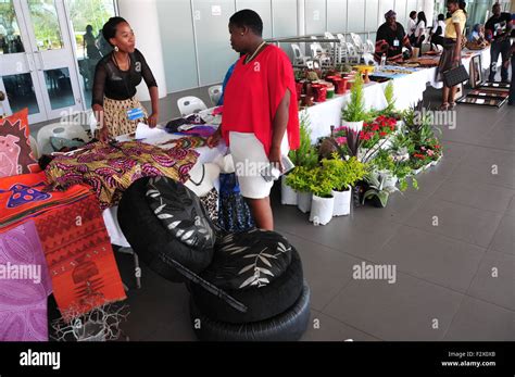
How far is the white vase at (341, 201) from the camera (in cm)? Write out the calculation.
Opposite edges: (348, 186), (348, 215)
True size ≈ 20.7 cm
Size in pixels = 215 − 186 = 29 px
Focal length ≈ 390 px
Distance from the camera = focal length × true size / size in pixels = 390 × 20.7 / 29 = 278.4 cm
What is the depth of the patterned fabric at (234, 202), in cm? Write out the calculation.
Opposite edges: (220, 173), (239, 230)
True size ≈ 39.0 cm
Size in pixels = √((239 − 220)² + (230 − 173)²) = 60 px
Distance from the camera = focal length × true size / size in pixels = 390 × 39.0 / 60 = 253.5 cm
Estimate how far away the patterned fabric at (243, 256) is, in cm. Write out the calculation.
Opposite edges: (205, 270), (292, 259)
True size ≈ 37.2 cm
Size in pixels = √((292 − 205)² + (270 − 259)²) = 88 px
Distance from the camera = focal length × true size / size in pixels = 390 × 37.2 / 88 = 164.9 cm
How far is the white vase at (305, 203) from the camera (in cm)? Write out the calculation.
Opposite edges: (304, 191), (304, 213)
True size ≈ 16.2 cm
Size in pixels = 213 − 191 = 22 px
Distance from the camera = focal length × true size / size in pixels = 390 × 16.2 / 22 = 287.2 cm
